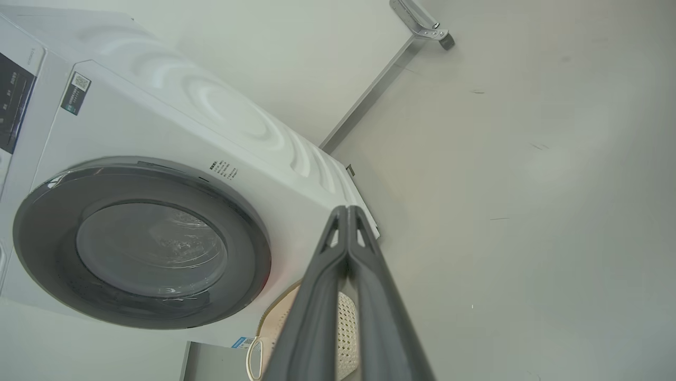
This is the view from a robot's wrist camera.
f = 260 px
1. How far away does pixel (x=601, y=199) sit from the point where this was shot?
Close to 41.6 centimetres.
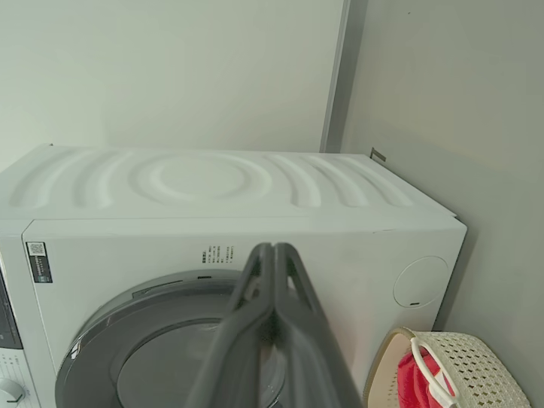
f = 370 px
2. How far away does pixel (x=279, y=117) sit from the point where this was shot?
Close to 118.5 centimetres.
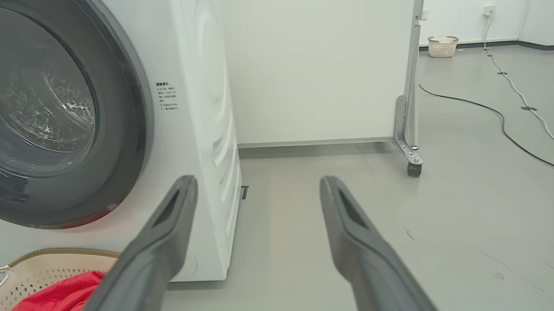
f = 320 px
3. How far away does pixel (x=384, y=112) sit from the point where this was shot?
Close to 125.9 centimetres.
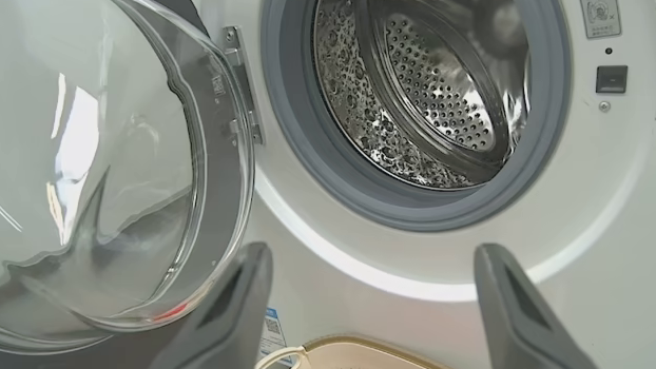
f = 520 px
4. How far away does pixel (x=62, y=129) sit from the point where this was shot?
Close to 40.0 centimetres.
